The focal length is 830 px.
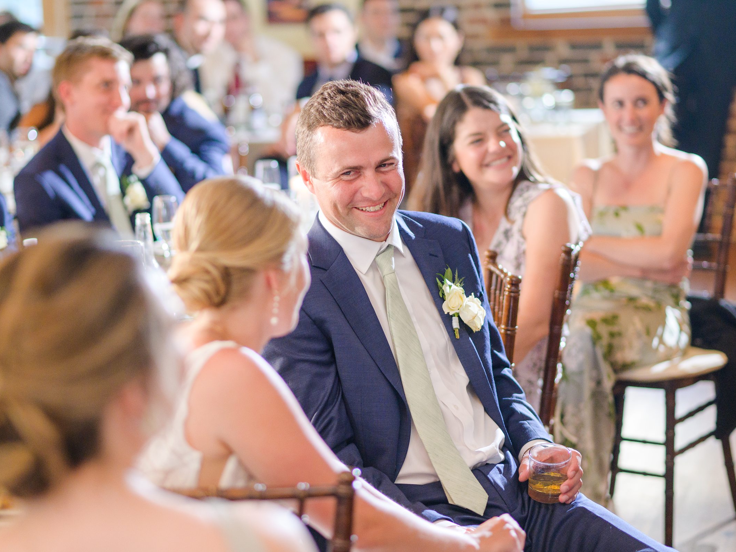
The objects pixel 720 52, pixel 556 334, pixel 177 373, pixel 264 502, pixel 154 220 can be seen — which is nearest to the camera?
pixel 177 373

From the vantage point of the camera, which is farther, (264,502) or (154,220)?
(154,220)

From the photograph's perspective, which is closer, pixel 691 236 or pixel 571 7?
pixel 691 236

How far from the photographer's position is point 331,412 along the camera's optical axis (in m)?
1.67

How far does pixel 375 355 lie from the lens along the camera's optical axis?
172 cm

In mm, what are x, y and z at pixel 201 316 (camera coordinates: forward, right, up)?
(1221, -247, -60)

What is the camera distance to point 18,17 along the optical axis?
322 inches

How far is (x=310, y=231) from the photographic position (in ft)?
6.25

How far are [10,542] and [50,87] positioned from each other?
605cm

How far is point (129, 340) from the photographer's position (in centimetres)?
78

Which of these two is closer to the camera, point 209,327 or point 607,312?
point 209,327

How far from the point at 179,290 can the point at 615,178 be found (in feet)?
8.16

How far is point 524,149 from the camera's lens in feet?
8.63

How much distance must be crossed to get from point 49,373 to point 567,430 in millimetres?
2215

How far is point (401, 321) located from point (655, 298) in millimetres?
1548

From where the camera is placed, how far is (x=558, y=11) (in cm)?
764

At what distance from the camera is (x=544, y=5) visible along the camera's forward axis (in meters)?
7.71

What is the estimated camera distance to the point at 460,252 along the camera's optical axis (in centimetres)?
196

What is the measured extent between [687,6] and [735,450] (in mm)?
4352

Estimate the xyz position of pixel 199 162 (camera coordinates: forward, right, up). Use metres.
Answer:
(4.14, -0.85, 0.57)

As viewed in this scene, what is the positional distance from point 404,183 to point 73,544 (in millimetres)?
1313

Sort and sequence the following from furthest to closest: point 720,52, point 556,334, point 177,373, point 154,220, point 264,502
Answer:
point 720,52 → point 154,220 → point 556,334 → point 264,502 → point 177,373

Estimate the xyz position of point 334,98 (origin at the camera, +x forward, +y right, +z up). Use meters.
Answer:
(1.86, -0.08, 0.40)
